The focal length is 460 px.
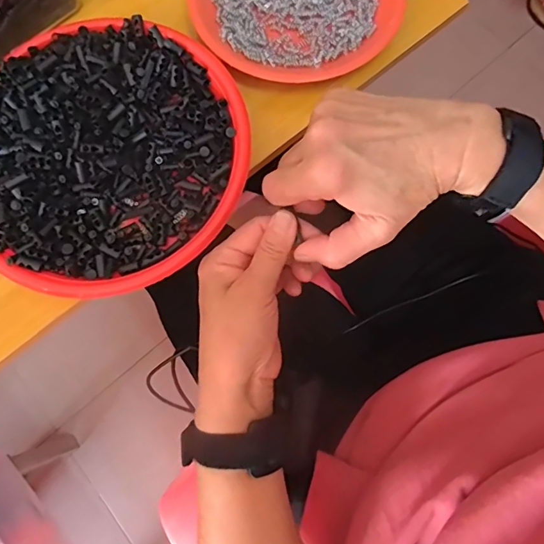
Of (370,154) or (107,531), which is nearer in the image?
(370,154)

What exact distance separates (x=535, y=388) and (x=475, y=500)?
0.332ft

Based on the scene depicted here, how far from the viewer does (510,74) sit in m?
1.018

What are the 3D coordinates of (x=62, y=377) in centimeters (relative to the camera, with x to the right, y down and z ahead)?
(-39.1, 19.2, 88.3)

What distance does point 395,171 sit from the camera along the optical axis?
0.255 m

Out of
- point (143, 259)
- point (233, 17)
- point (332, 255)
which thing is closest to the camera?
point (332, 255)

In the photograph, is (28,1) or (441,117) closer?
(441,117)

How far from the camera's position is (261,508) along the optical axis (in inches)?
11.76

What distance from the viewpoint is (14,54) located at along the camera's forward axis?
38.3 cm

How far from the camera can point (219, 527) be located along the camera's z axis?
0.962 feet

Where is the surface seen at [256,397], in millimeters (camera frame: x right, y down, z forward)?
(-9, 78, 297)

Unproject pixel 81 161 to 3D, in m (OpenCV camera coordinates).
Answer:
(-0.154, -0.090, 0.368)

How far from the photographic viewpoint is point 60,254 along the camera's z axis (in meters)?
0.365

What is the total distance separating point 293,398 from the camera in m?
0.343

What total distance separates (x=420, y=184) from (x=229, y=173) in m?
0.165

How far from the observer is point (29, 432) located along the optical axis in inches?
32.87

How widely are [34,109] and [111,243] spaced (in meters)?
0.126

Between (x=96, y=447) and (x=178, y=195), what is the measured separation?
2.162 ft

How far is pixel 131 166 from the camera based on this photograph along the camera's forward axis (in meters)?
0.369

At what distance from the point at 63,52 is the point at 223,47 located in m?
0.135

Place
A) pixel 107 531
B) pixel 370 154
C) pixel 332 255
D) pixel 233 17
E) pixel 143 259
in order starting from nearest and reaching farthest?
pixel 370 154 → pixel 332 255 → pixel 143 259 → pixel 233 17 → pixel 107 531

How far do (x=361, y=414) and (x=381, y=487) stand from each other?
0.197 feet

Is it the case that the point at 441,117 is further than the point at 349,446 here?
No
